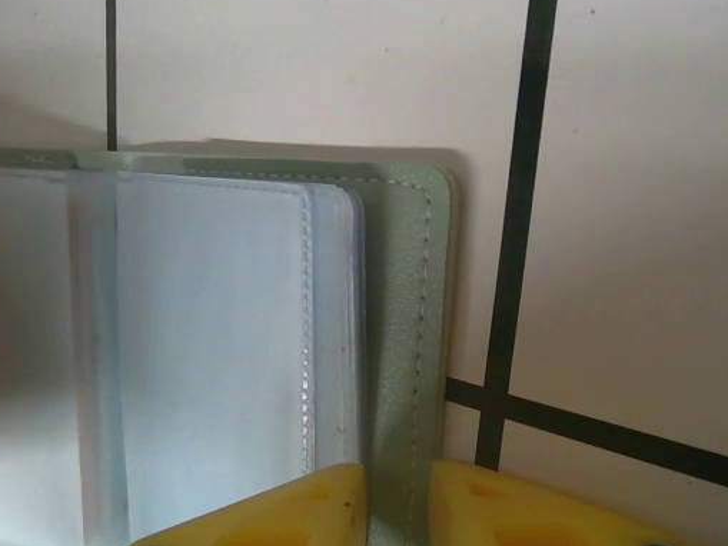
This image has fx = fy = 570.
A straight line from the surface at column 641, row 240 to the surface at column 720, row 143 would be 0.014 meters long.
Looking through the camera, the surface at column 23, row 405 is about 0.134 meters away.
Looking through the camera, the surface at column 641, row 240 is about 0.069 meters away.
